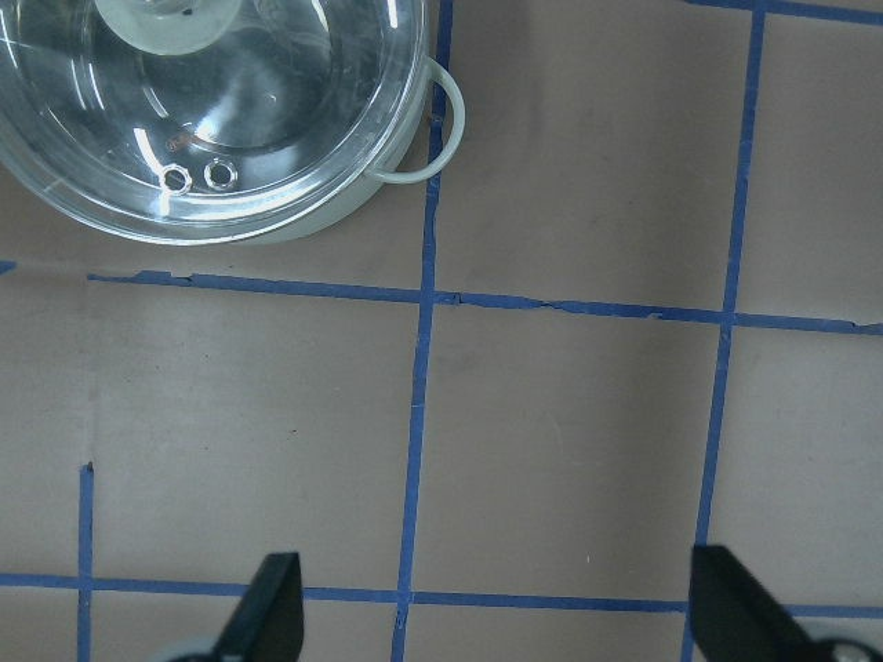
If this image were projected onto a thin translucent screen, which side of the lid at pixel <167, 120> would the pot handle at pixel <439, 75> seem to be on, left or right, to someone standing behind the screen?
left
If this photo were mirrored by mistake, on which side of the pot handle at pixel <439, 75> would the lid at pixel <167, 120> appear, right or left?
right
